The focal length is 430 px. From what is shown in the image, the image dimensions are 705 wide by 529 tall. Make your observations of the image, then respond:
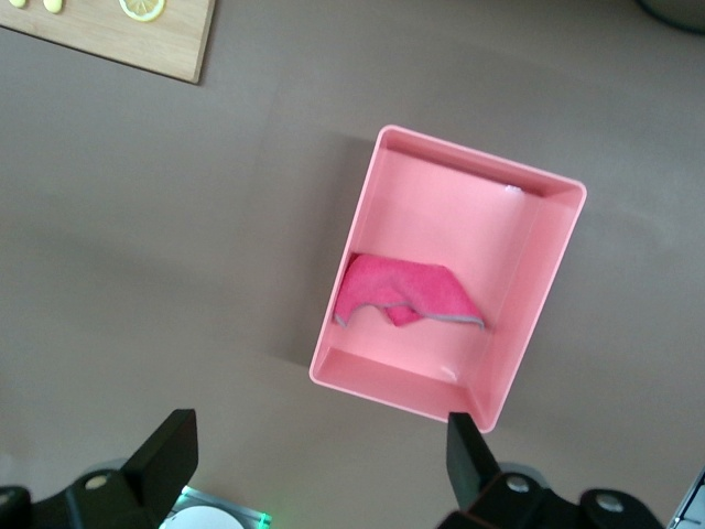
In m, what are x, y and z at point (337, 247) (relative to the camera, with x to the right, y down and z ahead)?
(-0.025, -0.027, 0.600)

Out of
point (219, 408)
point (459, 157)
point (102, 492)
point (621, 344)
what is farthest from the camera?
point (219, 408)

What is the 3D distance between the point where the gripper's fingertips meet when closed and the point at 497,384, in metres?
0.435

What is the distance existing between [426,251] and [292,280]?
0.638 ft

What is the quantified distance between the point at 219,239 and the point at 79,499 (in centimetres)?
53.4

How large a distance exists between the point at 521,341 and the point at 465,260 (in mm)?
134

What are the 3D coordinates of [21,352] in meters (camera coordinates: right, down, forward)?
(-0.524, 0.135, 0.663)

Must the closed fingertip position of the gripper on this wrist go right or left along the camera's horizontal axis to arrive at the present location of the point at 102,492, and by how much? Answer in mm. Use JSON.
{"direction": "left", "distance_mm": 49}

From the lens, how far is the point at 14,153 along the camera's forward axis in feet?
1.982

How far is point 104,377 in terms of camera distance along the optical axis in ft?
2.170

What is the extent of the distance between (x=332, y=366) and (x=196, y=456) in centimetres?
42.4

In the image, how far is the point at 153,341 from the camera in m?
0.644

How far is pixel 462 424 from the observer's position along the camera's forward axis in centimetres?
13.6

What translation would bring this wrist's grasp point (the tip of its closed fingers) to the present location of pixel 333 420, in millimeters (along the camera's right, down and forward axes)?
(-23, 175, 485)

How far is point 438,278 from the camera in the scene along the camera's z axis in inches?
21.95

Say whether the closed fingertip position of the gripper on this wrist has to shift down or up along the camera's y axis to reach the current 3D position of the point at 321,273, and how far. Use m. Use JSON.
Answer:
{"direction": "up", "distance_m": 0.049}

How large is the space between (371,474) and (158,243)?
477 mm

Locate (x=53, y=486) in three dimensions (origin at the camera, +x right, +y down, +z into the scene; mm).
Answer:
(-505, 368, 707)

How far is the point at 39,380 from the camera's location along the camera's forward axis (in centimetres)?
67.0

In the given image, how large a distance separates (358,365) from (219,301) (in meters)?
0.223

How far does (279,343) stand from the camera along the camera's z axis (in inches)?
24.87

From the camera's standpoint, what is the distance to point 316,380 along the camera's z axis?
52.9cm

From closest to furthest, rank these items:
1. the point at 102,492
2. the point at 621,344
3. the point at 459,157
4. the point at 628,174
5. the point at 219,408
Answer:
1. the point at 102,492
2. the point at 459,157
3. the point at 628,174
4. the point at 621,344
5. the point at 219,408

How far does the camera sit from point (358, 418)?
645 mm

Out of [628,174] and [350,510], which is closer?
[628,174]

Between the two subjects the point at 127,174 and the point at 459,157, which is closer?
the point at 459,157
